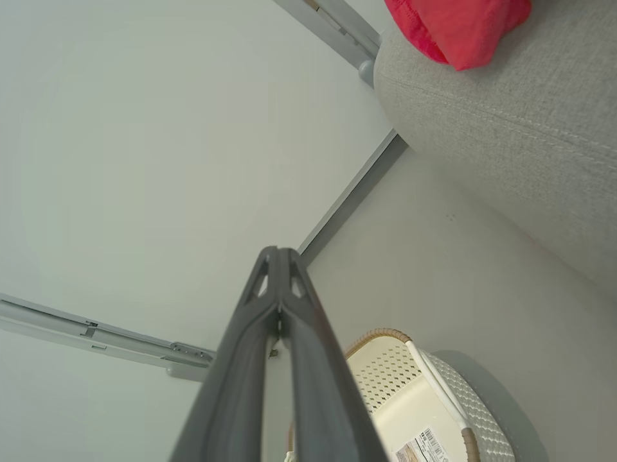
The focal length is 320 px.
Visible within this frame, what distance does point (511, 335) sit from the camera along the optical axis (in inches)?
19.06

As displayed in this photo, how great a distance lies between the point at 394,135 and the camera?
0.790 metres

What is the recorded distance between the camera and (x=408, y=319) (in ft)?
2.058

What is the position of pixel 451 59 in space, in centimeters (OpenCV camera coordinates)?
(10.8, -13.0, 25.1)

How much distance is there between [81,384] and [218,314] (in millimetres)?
400

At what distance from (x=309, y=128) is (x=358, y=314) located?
439 millimetres

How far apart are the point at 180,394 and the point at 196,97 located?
778 millimetres

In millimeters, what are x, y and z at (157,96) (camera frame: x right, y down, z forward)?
(-312, -280, 615)

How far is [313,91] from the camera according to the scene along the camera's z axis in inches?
27.15

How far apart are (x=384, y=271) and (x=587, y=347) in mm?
359

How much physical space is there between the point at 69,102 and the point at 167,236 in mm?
368

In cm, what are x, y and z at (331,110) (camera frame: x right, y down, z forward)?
(5.2, -27.3, 72.1)

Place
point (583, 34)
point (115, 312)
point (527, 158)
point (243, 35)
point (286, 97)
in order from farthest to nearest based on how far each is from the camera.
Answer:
point (115, 312) > point (286, 97) > point (243, 35) > point (527, 158) > point (583, 34)

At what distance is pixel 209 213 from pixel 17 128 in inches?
17.44

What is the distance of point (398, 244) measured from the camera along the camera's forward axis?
72.2 centimetres

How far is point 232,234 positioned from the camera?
0.829 metres

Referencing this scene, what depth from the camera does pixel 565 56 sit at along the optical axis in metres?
0.201

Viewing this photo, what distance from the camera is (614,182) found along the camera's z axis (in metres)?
0.184

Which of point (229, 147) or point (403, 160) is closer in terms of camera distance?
point (229, 147)

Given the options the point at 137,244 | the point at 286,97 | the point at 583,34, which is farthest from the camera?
the point at 137,244

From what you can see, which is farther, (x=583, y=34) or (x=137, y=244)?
(x=137, y=244)

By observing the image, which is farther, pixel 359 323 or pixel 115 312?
pixel 115 312

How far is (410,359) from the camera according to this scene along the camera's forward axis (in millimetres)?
506
